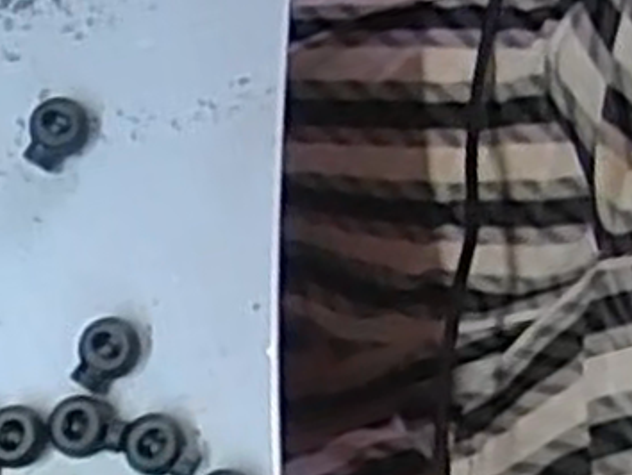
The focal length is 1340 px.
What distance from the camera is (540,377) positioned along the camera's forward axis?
0.531 metres

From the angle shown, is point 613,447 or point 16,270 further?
point 613,447

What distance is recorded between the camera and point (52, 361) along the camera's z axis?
0.394 m

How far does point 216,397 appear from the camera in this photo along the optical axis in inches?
15.46

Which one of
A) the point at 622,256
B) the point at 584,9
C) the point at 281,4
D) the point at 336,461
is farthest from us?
the point at 336,461

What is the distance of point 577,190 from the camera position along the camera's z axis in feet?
1.847

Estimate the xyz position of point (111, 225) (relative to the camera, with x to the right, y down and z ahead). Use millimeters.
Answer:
(-62, -4, 406)

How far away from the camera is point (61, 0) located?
421 millimetres

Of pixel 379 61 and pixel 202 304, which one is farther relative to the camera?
pixel 379 61

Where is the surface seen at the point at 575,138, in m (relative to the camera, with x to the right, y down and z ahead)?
(0.106, -0.041, 0.553)

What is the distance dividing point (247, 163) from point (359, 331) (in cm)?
23.5

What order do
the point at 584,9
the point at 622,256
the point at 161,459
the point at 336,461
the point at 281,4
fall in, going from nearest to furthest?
the point at 161,459, the point at 281,4, the point at 622,256, the point at 584,9, the point at 336,461

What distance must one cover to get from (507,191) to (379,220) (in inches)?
2.49

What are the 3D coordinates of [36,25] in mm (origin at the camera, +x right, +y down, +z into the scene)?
(-88, -66, 419)

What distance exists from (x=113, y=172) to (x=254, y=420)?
0.088m

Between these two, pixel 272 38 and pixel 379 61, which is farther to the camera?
pixel 379 61

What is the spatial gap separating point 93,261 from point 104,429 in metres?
0.052

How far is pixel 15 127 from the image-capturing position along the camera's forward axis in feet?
1.348

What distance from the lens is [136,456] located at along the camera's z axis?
37.9cm

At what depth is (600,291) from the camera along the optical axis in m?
0.497

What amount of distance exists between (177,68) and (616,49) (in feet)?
0.652

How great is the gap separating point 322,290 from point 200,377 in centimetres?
24.6

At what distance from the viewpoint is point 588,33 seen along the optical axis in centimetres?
54.3
